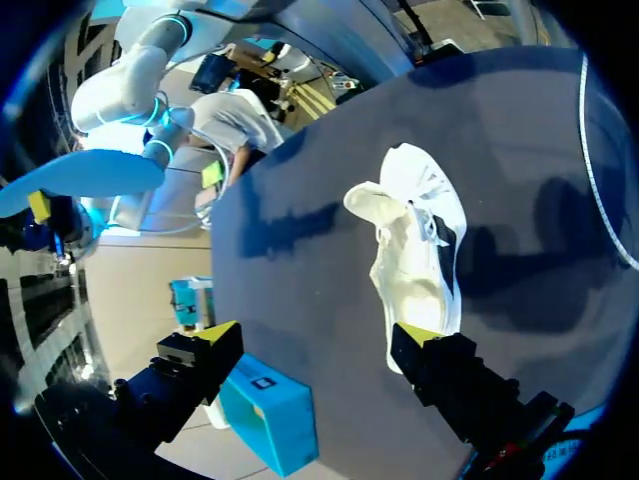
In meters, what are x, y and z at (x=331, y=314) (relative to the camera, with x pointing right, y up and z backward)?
(0.028, -0.135, -0.397)

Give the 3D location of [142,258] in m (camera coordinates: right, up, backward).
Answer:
(-1.794, -0.137, -1.608)

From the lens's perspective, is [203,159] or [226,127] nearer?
[226,127]

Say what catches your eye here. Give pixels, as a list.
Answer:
- shoe [420, 240]

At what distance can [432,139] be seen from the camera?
10.36 inches

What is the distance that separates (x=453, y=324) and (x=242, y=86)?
2.482 metres

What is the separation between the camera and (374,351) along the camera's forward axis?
1.066 feet

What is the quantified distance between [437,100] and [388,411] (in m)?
0.554

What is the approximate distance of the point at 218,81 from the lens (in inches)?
63.70

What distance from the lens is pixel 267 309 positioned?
0.561 metres

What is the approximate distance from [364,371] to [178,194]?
7.106ft

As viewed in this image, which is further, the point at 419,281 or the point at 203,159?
the point at 203,159

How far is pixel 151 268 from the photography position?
1689 mm

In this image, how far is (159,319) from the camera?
1741 mm

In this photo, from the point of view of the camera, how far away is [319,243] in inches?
16.77

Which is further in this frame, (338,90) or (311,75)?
(311,75)

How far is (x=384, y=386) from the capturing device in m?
0.301

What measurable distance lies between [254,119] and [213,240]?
62.0 centimetres
